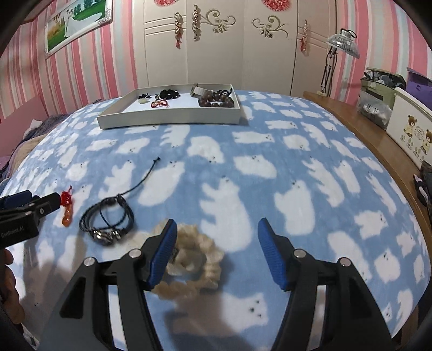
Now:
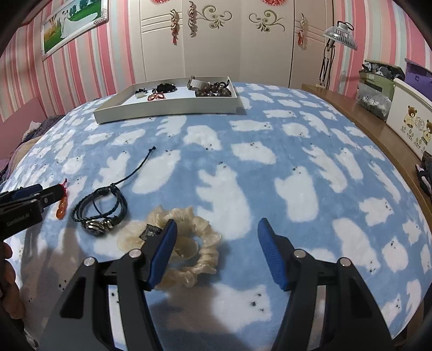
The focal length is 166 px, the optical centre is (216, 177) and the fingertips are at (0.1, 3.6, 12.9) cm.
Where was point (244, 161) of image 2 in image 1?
[246, 175]
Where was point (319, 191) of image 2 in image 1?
[316, 205]
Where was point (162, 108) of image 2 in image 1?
[166, 117]
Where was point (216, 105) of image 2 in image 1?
[219, 116]
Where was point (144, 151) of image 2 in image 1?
[148, 161]
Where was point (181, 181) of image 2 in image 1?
[185, 194]
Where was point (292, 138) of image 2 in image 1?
[292, 151]
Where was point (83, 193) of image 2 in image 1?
[89, 202]
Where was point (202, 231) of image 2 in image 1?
[207, 248]
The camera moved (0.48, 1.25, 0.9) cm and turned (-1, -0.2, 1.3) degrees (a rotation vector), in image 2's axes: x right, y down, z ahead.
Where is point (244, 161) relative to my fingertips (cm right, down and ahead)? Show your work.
Match in image 1: (246, 175)
Lens distortion: small
Corrected for the turn = (246, 175) rotated by (1, 0.2, -1.3) degrees = (247, 171)
Disparity in y = 171 - 161 = 10 px
Pixels from centre = 171 - 177 = -6 px
Depth = (focal length × move down - pixels from centre × move ahead) / disparity = (166 × 1.25 - (-6) × 0.9) / 10 = (207.5 - (-5.4)) / 10 = 212.9 / 10 = 21.3 cm
Right of the camera = (x - centre x) × depth / focal length = (244 - 216) × 21.3 / 166 = 3.6 cm
Down from the camera = (y - centre y) × depth / focal length = (161 - 177) × 21.3 / 166 = -2.1 cm
From the fingertips = (right, down, depth) - fingertips = (3.6, -2.1, 21.3) - (0.1, 3.6, 12.9) = (3.5, -5.7, 8.4) cm
Between the fingers? no
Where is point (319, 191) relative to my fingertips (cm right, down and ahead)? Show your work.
Match in image 1: (316, 205)
Lens distortion: too large to triangulate
Depth ≈ 16.7 cm
Right of the camera ≈ 12.1 cm
Down from the camera ≈ 1.6 cm
From the fingertips = (right, down, depth) - fingertips = (12.1, 1.6, 16.7) - (0.1, 3.6, 12.9) = (12.0, -2.0, 3.8) cm
Between the fingers? no
